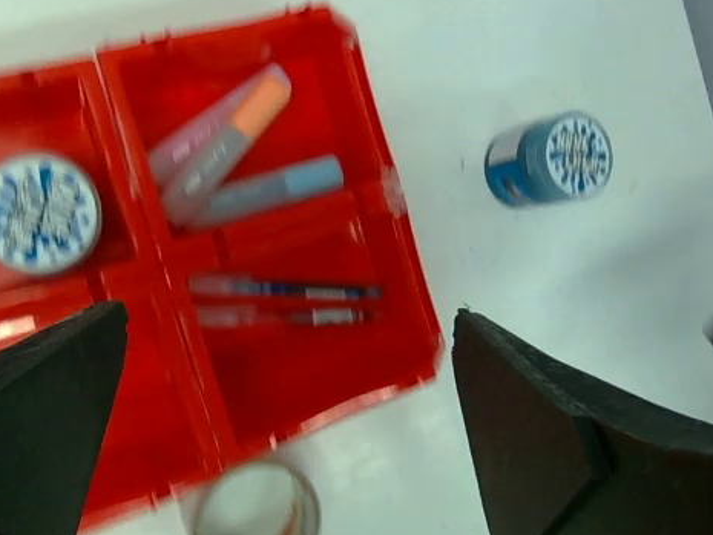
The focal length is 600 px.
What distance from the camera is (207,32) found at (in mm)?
332

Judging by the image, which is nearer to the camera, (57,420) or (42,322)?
(57,420)

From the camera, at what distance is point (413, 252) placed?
0.430 metres

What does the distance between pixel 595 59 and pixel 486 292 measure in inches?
9.22

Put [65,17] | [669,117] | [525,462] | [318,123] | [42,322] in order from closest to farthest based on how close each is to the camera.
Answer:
[525,462] → [42,322] → [65,17] → [318,123] → [669,117]

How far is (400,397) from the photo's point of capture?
464mm

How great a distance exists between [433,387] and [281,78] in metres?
0.256

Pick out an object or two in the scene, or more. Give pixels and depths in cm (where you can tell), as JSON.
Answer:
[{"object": "loose roll", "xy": [551, 158], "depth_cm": 43.3}, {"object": "silvery ring", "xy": [256, 525]}]

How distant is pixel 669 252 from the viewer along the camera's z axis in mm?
574

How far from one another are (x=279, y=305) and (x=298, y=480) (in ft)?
0.383

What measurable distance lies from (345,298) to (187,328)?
14.1 centimetres

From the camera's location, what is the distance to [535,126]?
451 mm

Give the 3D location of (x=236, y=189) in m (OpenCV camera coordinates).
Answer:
(-0.080, -0.052, 0.397)

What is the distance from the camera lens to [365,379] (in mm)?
400

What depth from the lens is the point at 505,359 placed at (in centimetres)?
11.1

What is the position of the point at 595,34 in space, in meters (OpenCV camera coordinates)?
(0.211, -0.206, 0.541)

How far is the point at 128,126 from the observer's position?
31.1 centimetres

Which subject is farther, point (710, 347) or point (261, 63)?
point (710, 347)
